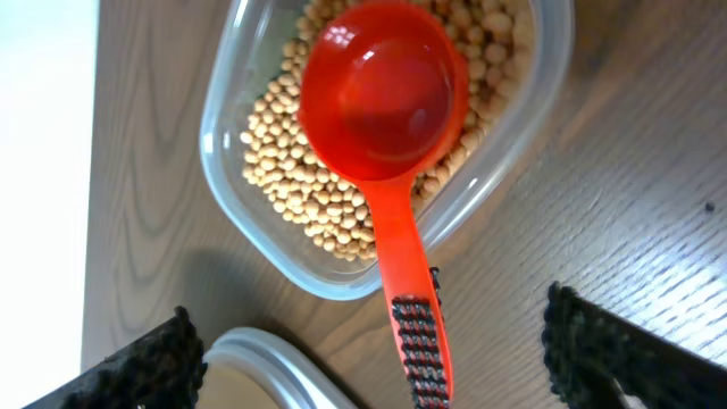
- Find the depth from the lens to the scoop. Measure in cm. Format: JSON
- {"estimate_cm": 14.8}
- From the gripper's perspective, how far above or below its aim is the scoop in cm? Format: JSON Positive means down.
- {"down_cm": -4.2}
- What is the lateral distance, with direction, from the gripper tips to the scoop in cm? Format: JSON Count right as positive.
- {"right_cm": 0.8}
